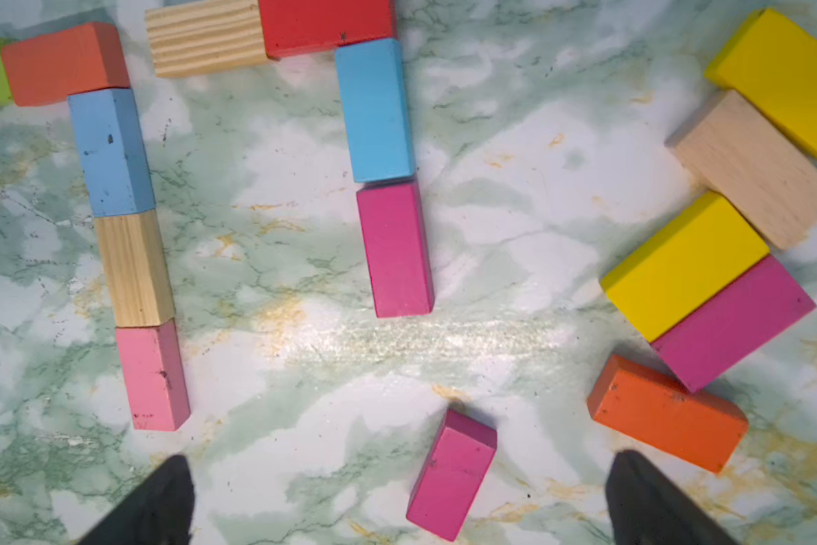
The estimated depth of the loose magenta block at x=451, y=475 from the camera is 236mm.
The maximum extent of the loose magenta block at x=451, y=475 is roughly 65mm.
To fit around the loose magenta block at x=451, y=475, the fingers should spread 30mm.
